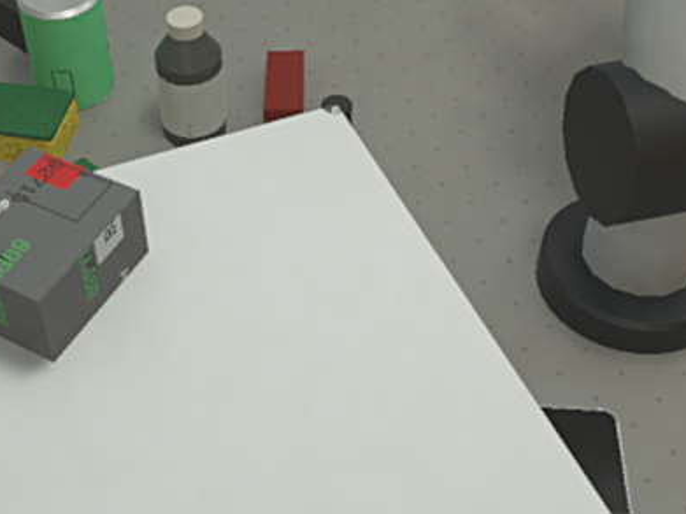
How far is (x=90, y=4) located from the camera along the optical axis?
3.130 ft

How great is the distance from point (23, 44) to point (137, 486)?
0.69m

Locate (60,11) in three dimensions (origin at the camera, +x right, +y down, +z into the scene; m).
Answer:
(-0.243, -0.212, 0.942)

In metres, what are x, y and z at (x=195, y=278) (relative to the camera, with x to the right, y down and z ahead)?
(-0.077, 0.011, 0.577)

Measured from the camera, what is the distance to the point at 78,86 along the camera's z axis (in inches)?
39.29

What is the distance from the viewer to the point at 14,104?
969 millimetres

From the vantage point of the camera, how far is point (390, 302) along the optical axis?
1.868ft

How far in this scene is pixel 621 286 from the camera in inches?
33.17

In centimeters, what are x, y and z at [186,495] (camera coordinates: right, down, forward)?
(-6.9, 10.7, 49.0)

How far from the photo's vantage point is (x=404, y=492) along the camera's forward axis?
0.50m

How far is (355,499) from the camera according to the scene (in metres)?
0.49

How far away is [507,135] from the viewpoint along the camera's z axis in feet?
3.32

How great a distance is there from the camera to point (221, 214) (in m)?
0.61
